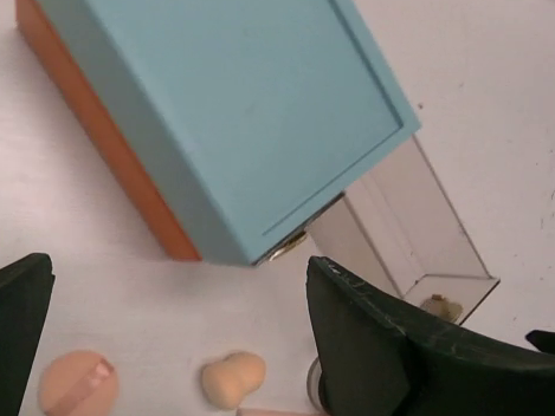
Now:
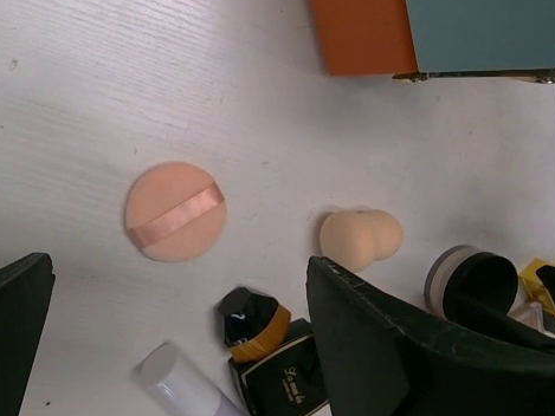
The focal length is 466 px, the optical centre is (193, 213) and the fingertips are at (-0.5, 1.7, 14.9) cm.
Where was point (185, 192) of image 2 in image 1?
[81, 371]
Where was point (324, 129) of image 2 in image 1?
[182, 297]
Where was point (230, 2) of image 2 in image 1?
[86, 231]
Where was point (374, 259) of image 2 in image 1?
[241, 393]
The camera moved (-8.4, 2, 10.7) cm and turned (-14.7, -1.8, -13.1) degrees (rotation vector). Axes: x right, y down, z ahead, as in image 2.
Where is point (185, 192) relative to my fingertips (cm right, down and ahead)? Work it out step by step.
Same point in image 1: (81, 371)
Lens distortion: small
Corrected for the turn = (81, 371) rotated by (14.7, 1.8, 13.1) degrees = (83, 220)
Disparity in x = 83 - 185 = -102 px
Pixels from centre = 83 - 193 = -110 px
Depth = (focal length * move right - pixels from centre * move ahead) / disparity = (466 * (-8.4) - (-110) * 10.7) / (-102) = (-3914.4 - (-1177)) / (-102) = -2737.4 / (-102) = 26.8 cm
Right of the camera = (x - centre x) * depth / focal length = (185 - 193) * 26.8 / 466 = -0.5 cm
Down from the camera = (y - centre y) * depth / focal length = (192 - 213) * 26.8 / 466 = -1.2 cm
Offset = (right, down, depth) - fingertips = (-0.5, -1.2, 26.8) - (-0.5, 1.7, 14.9) = (0.0, -2.9, 11.9) cm
If I closed now, would that point be between the fingertips? no
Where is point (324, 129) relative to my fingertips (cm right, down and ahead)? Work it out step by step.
Same point in image 1: (182, 297)
Lens distortion: small
Corrected for the turn = (182, 297) rotated by (14.7, 1.8, 13.1) degrees = (192, 175)
Disparity in x = 192 - 324 = -132 px
Pixels from centre = 192 - 193 = -1 px
Depth = (focal length * move right - pixels from centre * move ahead) / disparity = (466 * (-8.4) - (-1) * 10.7) / (-132) = (-3914.4 - (-10.7)) / (-132) = -3903.7 / (-132) = 29.6 cm
Right of the camera = (x - centre x) * depth / focal length = (324 - 193) * 29.6 / 466 = 8.3 cm
Down from the camera = (y - centre y) * depth / focal length = (129 - 213) * 29.6 / 466 = -5.3 cm
Offset = (right, down, depth) - fingertips = (8.3, -5.3, 29.6) - (-0.5, 1.7, 14.9) = (8.8, -7.0, 14.7) cm
If I closed now, would that point be between the fingertips? no
